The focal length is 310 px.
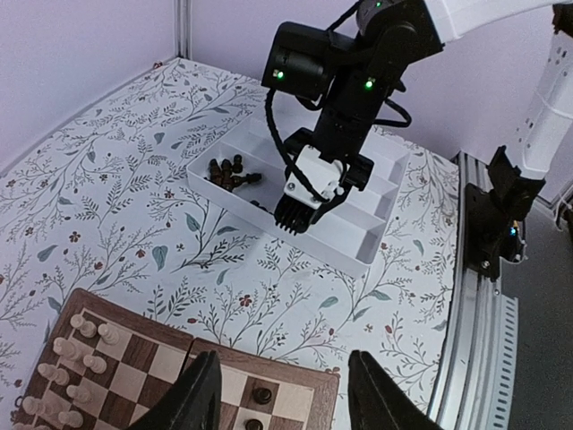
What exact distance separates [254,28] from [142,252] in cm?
54.3

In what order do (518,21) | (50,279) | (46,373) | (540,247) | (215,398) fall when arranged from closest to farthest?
(215,398) → (46,373) → (50,279) → (518,21) → (540,247)

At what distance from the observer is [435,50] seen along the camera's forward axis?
0.719 feet

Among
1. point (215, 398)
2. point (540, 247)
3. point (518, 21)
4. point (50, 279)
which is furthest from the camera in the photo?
point (540, 247)

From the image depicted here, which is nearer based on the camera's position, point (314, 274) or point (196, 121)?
point (314, 274)

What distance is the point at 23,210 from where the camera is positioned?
1.099 ft

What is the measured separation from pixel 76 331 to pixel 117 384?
0.232 feet

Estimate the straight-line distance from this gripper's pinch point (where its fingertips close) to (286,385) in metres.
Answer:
0.189

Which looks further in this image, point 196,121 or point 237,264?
point 196,121

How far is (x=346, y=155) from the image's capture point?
1.026 feet

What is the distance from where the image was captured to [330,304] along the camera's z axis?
0.335 meters

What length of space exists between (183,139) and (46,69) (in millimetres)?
307

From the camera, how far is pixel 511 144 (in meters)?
0.333

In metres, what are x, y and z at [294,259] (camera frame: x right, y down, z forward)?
(0.012, 0.059, 0.366)

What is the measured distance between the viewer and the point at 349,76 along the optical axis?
0.845 ft

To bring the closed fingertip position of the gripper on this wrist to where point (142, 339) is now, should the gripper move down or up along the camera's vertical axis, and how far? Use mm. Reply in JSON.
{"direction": "down", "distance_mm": 70}

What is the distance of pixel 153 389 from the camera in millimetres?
224

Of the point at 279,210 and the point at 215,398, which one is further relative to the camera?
the point at 279,210

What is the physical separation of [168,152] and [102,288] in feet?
0.771

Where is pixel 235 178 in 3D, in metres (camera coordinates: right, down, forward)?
(-0.067, -0.044, 0.418)

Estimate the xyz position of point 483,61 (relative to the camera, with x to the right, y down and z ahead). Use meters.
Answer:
(0.384, -0.287, 0.454)

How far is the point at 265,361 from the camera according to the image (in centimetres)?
26.0

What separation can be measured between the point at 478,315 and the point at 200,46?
82.7 cm

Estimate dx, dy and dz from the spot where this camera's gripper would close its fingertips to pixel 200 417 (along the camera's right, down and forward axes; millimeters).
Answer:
(-23, 5, -25)

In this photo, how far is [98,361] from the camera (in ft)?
0.711

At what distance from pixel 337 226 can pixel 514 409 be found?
35.9 centimetres

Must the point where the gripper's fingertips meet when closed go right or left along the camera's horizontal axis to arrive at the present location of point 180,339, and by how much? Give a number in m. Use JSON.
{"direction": "left", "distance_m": 0.098}
